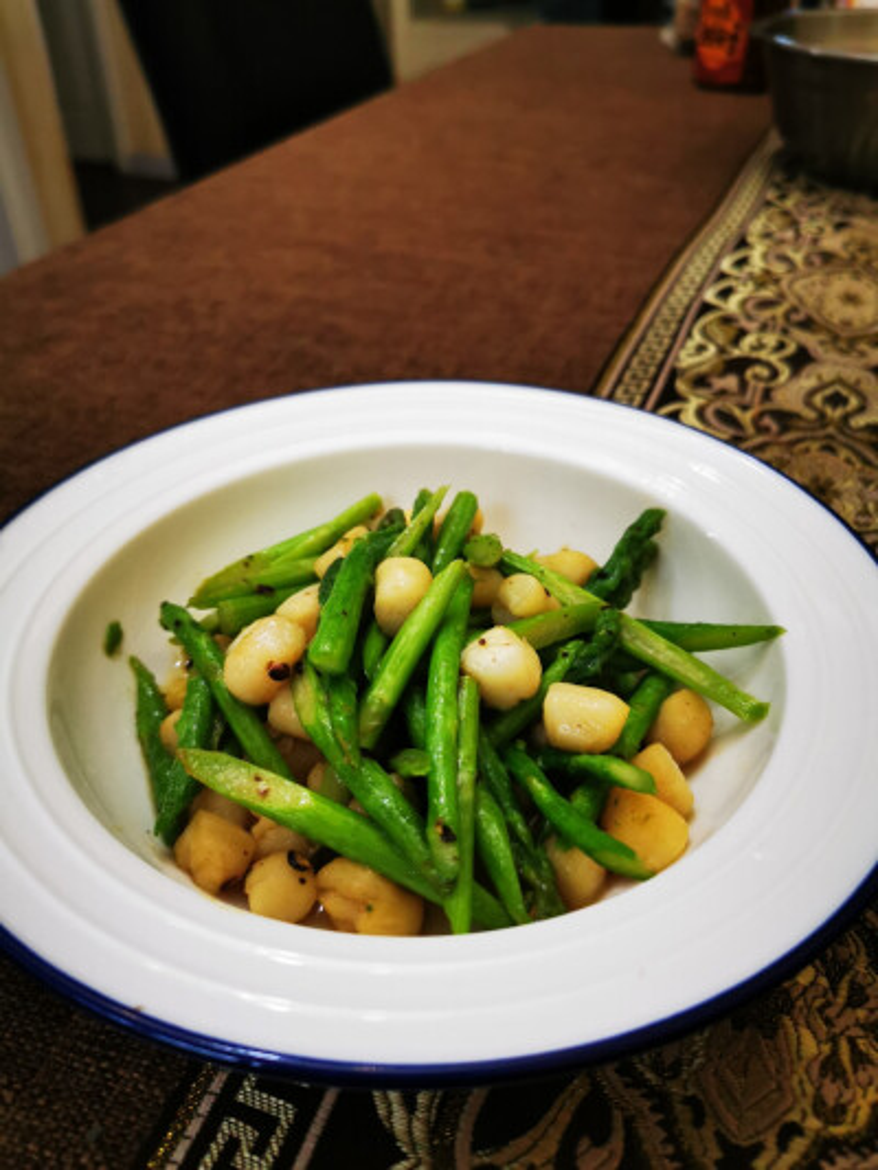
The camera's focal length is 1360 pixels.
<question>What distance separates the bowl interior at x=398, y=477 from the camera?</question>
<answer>around 14.2 in</answer>
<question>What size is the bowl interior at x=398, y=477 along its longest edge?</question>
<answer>around 6.6 in</answer>
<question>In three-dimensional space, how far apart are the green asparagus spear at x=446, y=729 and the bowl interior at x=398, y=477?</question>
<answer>around 4.0 in</answer>
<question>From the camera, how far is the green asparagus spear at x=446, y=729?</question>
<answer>around 10.9 in</answer>
